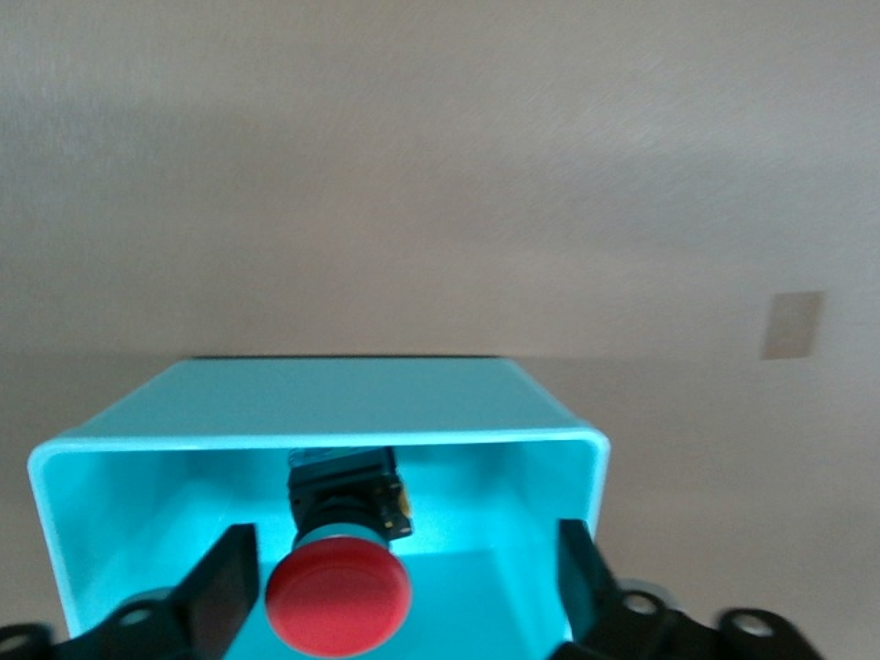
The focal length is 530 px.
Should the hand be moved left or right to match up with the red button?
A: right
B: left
B: left
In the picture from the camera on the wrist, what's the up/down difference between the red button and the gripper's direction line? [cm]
Down: 0.3 cm
